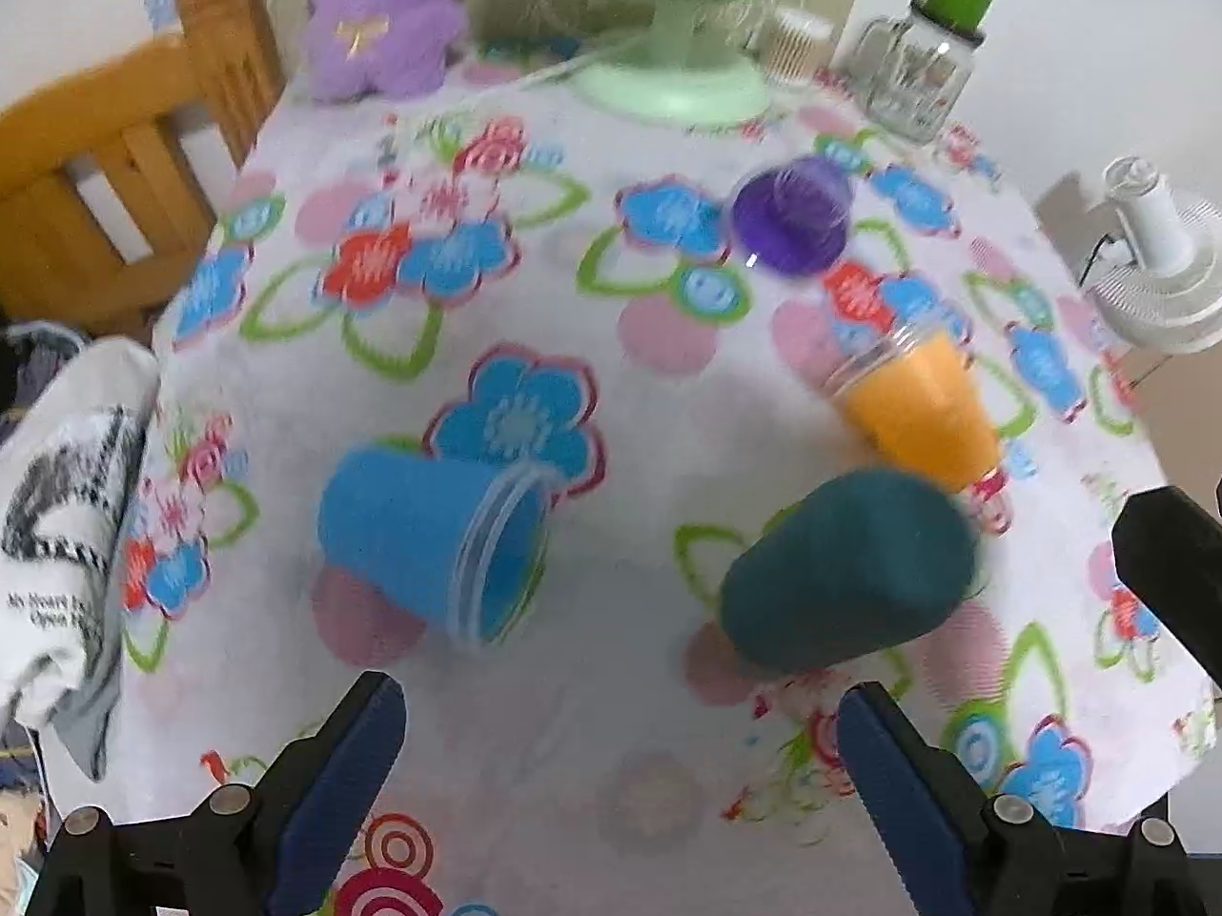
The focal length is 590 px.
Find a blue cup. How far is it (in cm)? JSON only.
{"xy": [449, 539], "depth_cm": 18.5}
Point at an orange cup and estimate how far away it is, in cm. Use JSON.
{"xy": [909, 393], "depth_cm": 24.6}
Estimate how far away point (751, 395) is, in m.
0.295
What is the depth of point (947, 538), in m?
0.157
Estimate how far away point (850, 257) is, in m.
0.343
